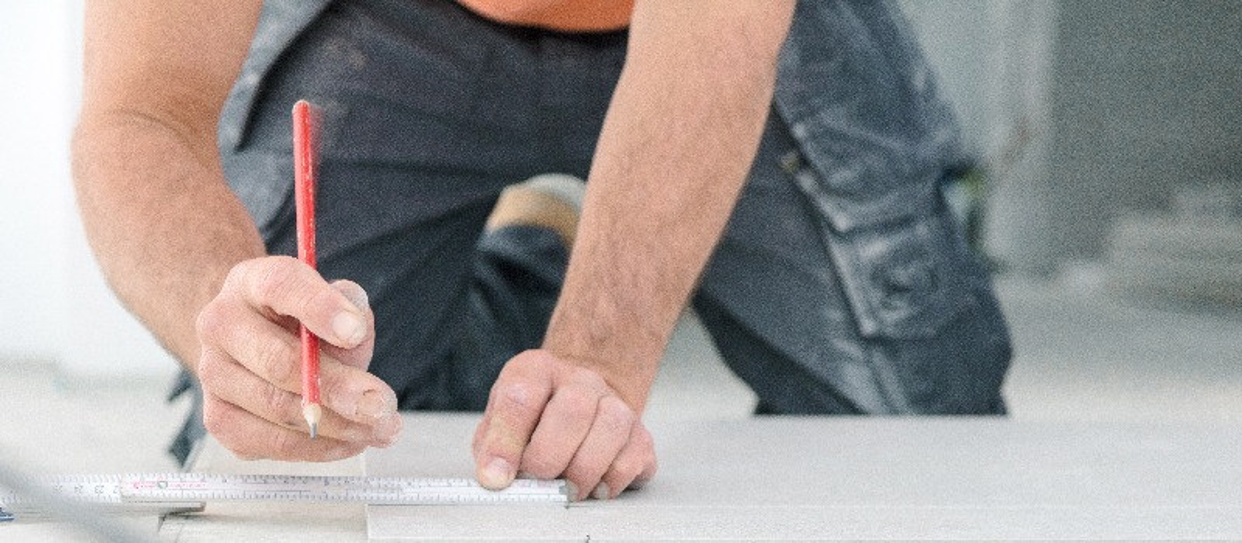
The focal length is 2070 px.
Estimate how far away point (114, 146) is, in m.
1.38
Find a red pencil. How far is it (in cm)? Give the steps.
Location: (306, 245)
Opposite edges: (303, 100), (312, 438)
Apparent size = √((312 − 303)² + (438 − 100)²) = 338 px
Real size ≈ 17.3 cm
Distance = focal length × real size / apparent size = 2070 × 17.3 / 338 = 105.9 cm
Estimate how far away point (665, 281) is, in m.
1.39
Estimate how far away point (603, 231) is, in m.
1.39
